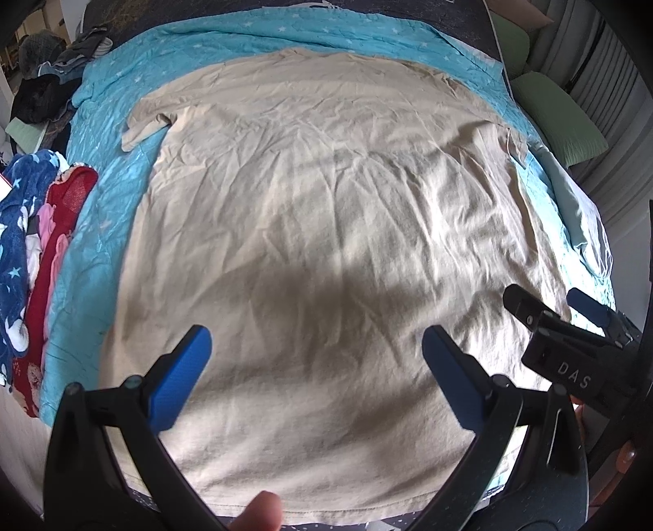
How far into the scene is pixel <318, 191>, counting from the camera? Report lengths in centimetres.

19.9 cm.

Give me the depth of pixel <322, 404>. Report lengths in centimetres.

13.4 cm.

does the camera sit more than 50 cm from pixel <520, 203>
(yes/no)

No.

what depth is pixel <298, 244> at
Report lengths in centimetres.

17.9 cm.

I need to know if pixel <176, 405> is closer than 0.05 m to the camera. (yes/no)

No.

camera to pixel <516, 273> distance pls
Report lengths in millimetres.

198 mm.

